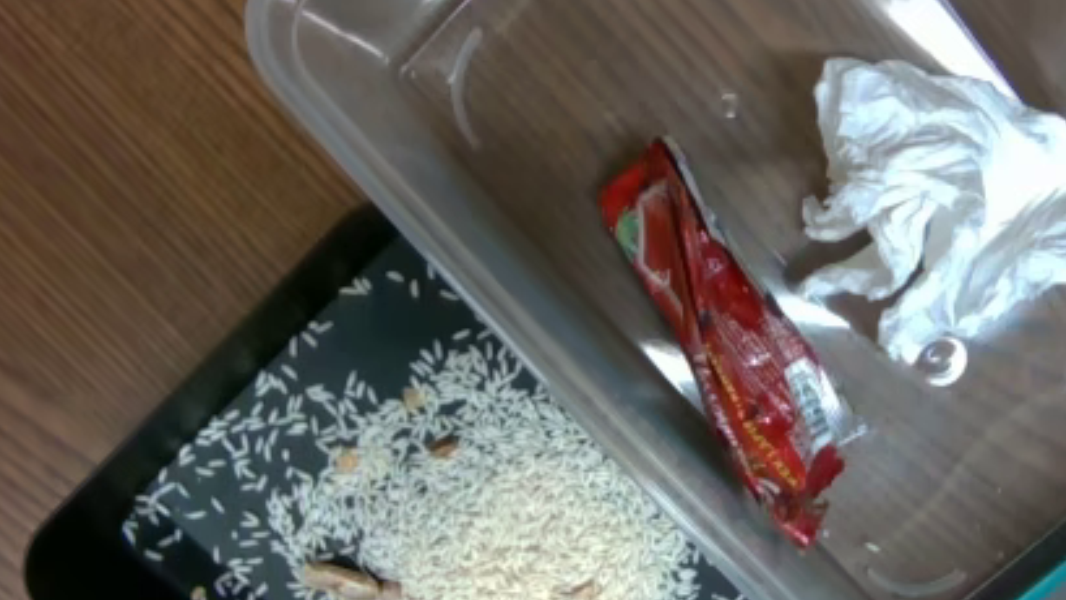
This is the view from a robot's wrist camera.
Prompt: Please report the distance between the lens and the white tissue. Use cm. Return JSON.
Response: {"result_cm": 24.4}

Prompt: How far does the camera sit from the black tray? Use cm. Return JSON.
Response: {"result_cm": 29.6}

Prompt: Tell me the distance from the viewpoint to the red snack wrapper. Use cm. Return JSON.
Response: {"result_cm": 28.7}

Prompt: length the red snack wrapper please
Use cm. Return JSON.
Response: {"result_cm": 13.0}

